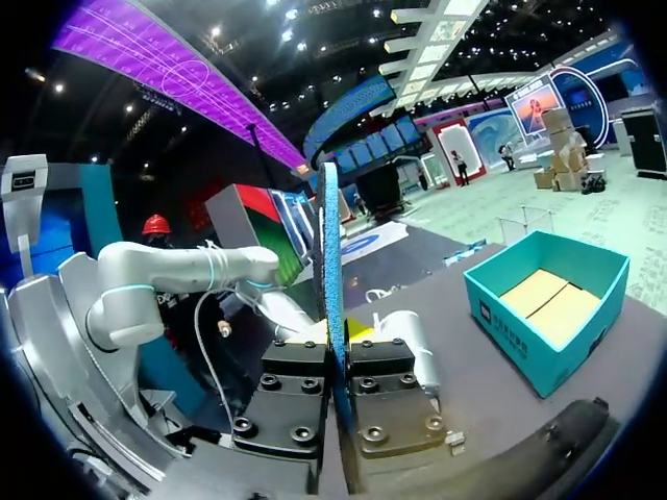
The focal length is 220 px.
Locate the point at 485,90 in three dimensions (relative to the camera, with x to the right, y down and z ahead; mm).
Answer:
(5972, -6099, 5954)

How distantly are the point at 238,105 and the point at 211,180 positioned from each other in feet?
9.033

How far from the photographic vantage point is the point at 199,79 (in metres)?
3.894

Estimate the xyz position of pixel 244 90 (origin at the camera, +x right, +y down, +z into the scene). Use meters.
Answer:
(-3.000, -4.776, 5.411)

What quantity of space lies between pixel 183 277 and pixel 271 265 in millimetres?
265

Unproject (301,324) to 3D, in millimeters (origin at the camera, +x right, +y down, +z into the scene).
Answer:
(-87, 201, 493)

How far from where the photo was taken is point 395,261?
3.816m

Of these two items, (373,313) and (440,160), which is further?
(440,160)

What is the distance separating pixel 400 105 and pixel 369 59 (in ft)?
7.557

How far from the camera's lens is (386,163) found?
7.524 meters

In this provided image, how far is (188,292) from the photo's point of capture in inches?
15.48

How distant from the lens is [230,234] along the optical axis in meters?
5.087

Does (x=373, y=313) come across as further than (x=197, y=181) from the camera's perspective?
No

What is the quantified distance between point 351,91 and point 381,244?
18.214ft

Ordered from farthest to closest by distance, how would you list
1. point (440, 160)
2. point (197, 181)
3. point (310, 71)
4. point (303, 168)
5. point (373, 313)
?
point (303, 168), point (440, 160), point (197, 181), point (310, 71), point (373, 313)

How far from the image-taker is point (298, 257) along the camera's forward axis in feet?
22.746

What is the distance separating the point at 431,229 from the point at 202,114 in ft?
24.674

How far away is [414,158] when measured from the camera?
7631 mm

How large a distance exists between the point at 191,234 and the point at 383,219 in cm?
654.1

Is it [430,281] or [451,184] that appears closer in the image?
[430,281]

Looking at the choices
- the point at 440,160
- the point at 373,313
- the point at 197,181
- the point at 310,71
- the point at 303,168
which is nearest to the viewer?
the point at 373,313

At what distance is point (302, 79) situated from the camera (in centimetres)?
586.1

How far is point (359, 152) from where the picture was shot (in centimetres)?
754.8
